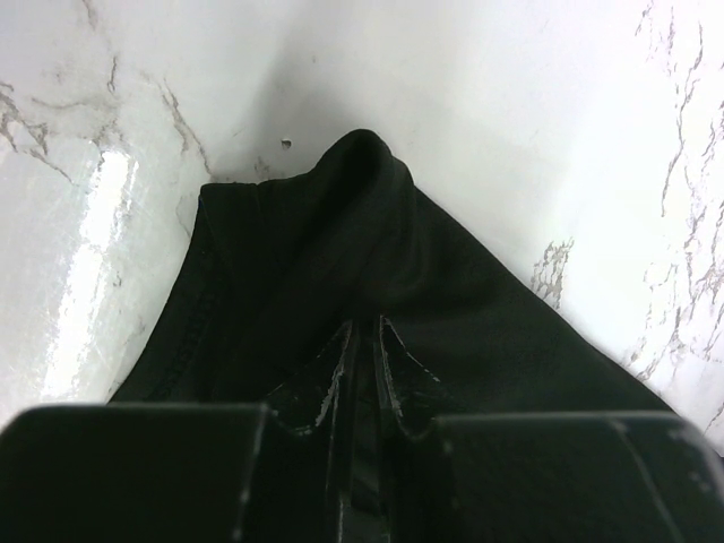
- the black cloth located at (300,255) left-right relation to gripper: left
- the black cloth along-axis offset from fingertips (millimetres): 9
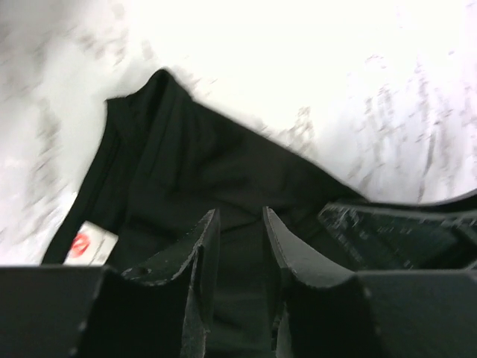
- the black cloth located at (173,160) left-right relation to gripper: left
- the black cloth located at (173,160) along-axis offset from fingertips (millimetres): 68
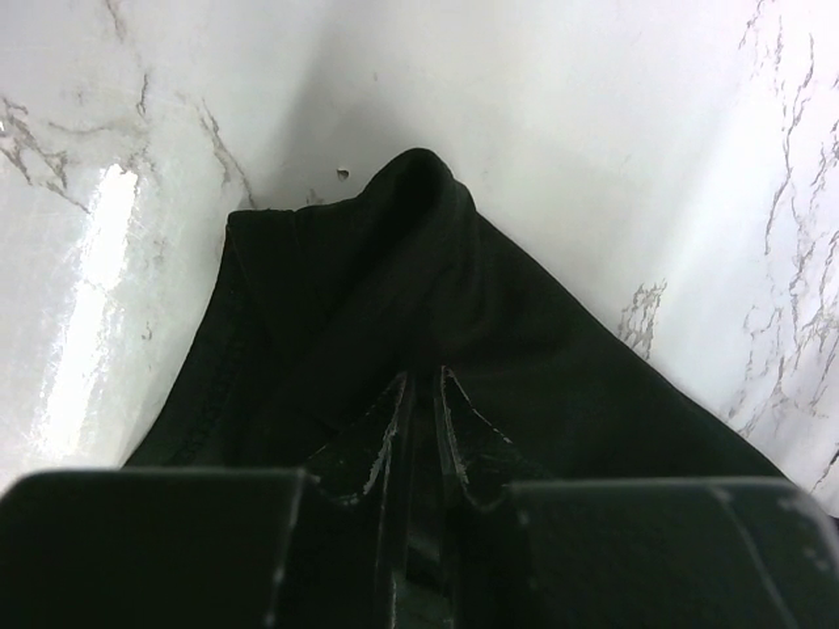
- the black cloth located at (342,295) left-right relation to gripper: left
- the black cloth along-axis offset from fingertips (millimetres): 9
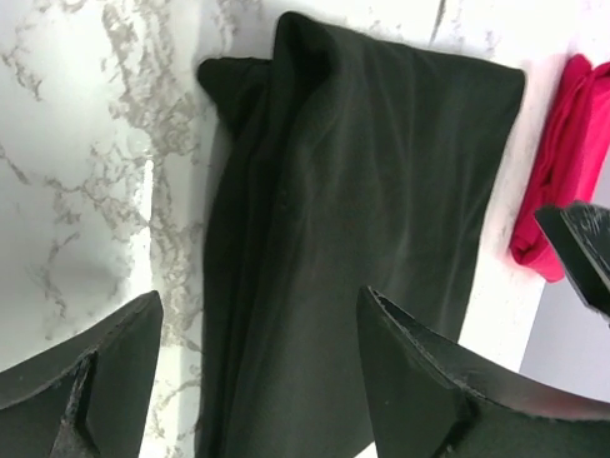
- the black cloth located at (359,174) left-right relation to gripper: right
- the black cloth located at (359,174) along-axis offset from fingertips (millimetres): 62
